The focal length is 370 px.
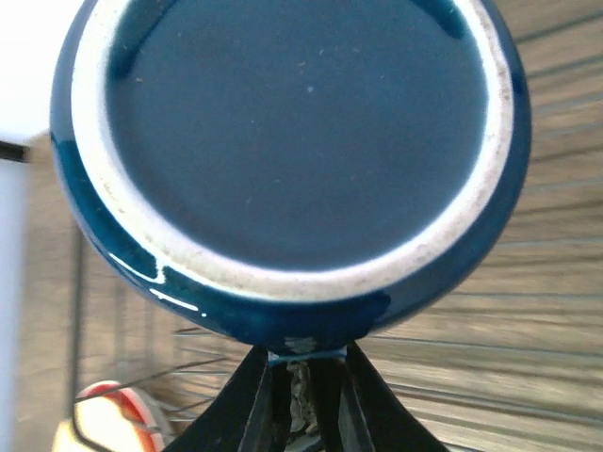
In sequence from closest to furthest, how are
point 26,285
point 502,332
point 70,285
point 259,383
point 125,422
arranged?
point 259,383 → point 502,332 → point 125,422 → point 70,285 → point 26,285

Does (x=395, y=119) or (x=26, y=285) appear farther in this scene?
(x=26, y=285)

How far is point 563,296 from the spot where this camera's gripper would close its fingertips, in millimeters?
193

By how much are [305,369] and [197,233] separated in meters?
0.03

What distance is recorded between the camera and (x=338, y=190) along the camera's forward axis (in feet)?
0.23

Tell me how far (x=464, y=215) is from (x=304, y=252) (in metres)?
0.03

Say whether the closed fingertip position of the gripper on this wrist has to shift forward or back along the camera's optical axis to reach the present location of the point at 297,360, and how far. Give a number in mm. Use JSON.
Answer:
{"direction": "back", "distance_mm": 21}

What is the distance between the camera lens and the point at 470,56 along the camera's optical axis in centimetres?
7.5

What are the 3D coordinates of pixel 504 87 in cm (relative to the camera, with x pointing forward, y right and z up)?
(7.4, 4.1, 2.8)

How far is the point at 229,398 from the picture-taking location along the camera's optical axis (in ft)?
0.20

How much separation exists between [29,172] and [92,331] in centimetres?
37.3

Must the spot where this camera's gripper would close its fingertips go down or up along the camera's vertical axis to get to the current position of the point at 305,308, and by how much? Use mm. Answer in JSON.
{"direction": "up", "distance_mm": 20}

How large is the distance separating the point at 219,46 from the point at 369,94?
0.105 feet

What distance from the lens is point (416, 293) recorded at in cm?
6.5

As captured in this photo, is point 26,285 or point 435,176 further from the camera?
point 26,285

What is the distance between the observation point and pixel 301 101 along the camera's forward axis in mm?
72

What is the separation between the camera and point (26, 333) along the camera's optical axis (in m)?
0.64

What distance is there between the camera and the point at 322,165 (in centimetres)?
7.0

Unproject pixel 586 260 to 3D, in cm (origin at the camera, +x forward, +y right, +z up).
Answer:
(20.8, 16.4, -2.0)

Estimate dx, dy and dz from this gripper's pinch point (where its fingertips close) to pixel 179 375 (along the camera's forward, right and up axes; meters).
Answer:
(0.304, -0.133, -0.129)

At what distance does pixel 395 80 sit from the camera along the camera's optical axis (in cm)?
7.3

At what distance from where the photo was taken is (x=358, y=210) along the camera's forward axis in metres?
0.07

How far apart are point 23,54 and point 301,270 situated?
0.53 m

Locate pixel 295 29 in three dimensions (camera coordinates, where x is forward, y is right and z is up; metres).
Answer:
(0.075, -0.001, 0.040)

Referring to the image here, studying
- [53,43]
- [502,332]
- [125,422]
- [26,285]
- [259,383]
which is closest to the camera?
[259,383]

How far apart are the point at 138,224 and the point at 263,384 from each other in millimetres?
36

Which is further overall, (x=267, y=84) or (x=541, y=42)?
(x=541, y=42)
